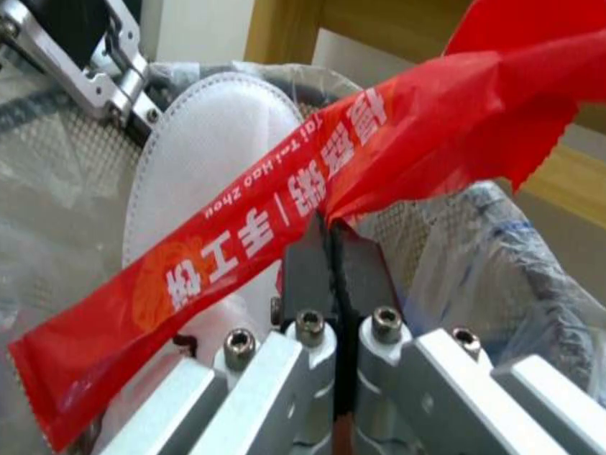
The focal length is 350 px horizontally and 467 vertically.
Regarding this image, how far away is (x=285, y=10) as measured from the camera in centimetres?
130.7

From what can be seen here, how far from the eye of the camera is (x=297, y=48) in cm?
143.9

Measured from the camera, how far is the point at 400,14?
137.3 cm

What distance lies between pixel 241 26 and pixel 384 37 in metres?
0.838

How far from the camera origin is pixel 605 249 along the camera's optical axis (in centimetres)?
116.9

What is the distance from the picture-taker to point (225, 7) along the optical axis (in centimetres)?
193.9

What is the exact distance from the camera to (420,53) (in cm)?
135.0

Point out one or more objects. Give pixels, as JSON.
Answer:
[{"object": "white slipper", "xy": [208, 163]}, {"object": "wrapper", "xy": [294, 213]}]

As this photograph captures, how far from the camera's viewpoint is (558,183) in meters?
0.830

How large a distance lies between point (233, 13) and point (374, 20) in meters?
0.857

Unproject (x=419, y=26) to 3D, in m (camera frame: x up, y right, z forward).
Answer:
(0.569, 0.440, 1.345)

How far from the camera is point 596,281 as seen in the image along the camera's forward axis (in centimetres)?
118.7

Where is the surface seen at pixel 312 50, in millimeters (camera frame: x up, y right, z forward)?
(575, 39, 1529)
